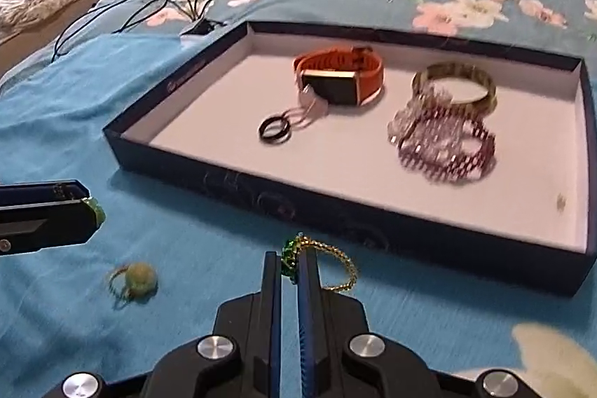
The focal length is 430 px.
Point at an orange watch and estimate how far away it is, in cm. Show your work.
Location: (343, 76)
Endpoints: (296, 76), (383, 76)
Apparent size = 383 - 296 = 87 px
Physical size ~ 6.3 cm
Depth = focal length * physical size / apparent size = 430 * 6.3 / 87 = 31.1 cm
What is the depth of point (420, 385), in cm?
6.7
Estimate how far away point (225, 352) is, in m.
0.08
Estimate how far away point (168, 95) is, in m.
0.33
